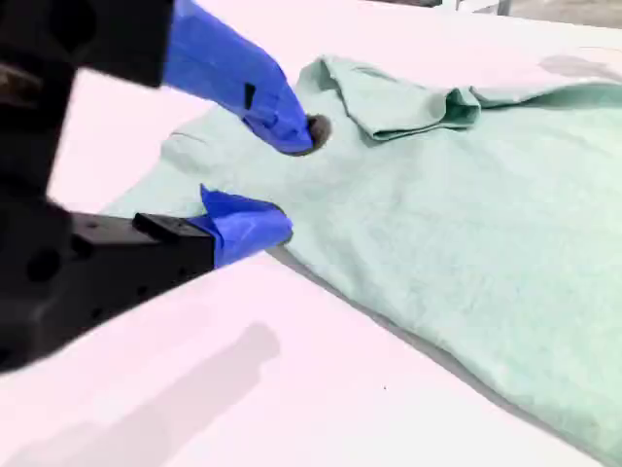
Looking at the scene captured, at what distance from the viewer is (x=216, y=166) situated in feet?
0.73

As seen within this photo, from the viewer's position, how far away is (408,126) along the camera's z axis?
233 millimetres

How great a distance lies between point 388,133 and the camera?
0.23 meters
